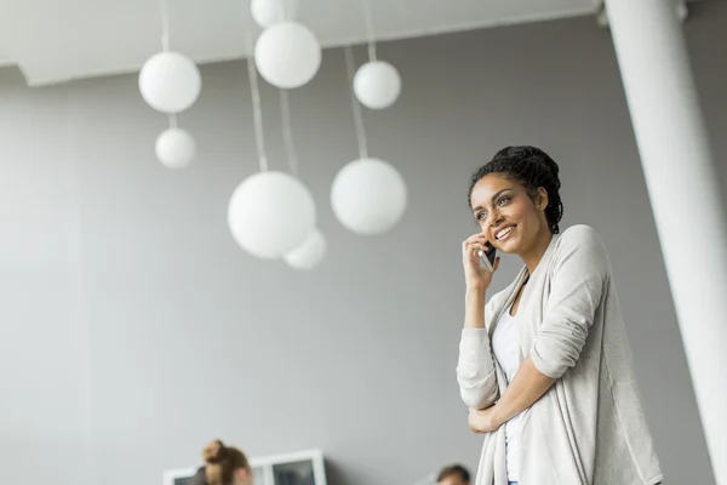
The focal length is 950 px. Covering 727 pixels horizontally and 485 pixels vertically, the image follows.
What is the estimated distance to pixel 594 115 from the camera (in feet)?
19.5

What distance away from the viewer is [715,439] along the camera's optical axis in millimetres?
3996

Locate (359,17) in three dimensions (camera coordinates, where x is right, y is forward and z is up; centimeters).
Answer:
(-3, 577, 137)

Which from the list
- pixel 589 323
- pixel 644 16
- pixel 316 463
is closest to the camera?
pixel 589 323

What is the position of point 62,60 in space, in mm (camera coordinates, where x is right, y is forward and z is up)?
(-1836, 5770, 1112)

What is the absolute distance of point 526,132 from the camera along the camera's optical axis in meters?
5.91

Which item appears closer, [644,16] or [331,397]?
[644,16]

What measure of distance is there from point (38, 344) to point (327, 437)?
5.86ft

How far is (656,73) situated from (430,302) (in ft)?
6.38

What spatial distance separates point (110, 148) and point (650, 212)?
3342mm

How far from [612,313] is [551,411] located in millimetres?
175

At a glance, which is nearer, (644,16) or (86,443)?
(644,16)

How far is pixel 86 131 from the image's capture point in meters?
5.90

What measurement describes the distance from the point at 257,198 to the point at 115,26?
3727mm

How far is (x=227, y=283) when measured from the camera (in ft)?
18.5

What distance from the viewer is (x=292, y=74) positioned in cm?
281

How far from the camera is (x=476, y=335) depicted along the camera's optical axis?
4.91 feet

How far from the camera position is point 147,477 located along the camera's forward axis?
5340 millimetres

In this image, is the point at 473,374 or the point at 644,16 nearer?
the point at 473,374

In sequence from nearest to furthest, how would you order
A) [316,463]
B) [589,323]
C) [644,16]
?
1. [589,323]
2. [644,16]
3. [316,463]

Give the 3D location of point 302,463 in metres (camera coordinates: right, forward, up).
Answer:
(-0.34, 5.30, -1.24)

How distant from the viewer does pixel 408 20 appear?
5891 mm

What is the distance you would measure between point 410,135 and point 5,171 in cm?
250
